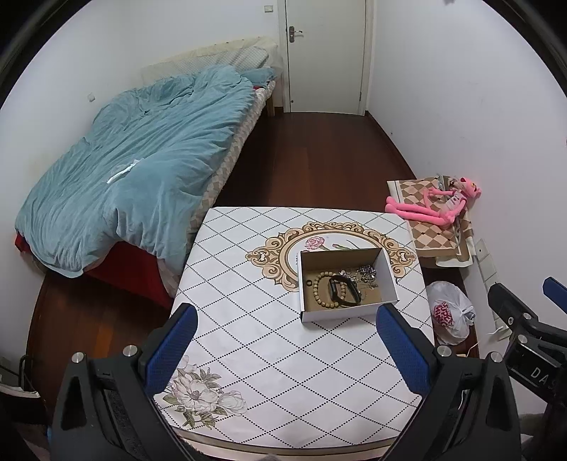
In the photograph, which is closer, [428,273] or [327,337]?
[327,337]

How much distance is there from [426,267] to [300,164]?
110.2 centimetres

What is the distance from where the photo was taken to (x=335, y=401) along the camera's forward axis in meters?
0.31

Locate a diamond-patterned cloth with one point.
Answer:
(269, 340)

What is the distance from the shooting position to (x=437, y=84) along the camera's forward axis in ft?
2.49

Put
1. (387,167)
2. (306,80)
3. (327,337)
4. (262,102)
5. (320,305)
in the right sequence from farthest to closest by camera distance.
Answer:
(306,80) > (387,167) > (262,102) > (320,305) > (327,337)

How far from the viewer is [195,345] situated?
0.38 m

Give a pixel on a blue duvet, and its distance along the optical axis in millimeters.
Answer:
[141,170], 465 millimeters

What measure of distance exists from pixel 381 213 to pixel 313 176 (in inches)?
36.64

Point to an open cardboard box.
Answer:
(345, 315)

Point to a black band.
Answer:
[343, 292]

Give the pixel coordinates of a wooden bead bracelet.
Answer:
(320,289)

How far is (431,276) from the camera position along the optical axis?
88.5 cm

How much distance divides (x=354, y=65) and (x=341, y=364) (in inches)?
99.36

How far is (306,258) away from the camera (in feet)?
1.46

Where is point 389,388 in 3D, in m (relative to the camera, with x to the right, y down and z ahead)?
(0.197, 0.279, 0.307)

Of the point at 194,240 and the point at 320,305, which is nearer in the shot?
the point at 320,305

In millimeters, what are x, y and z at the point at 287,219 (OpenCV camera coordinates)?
(6, -57, 571)

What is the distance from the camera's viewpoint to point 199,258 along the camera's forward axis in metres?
0.51

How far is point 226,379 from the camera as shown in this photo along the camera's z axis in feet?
1.11

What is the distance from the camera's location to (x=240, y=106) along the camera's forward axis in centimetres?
90.4

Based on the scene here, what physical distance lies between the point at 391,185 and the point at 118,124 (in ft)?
6.17
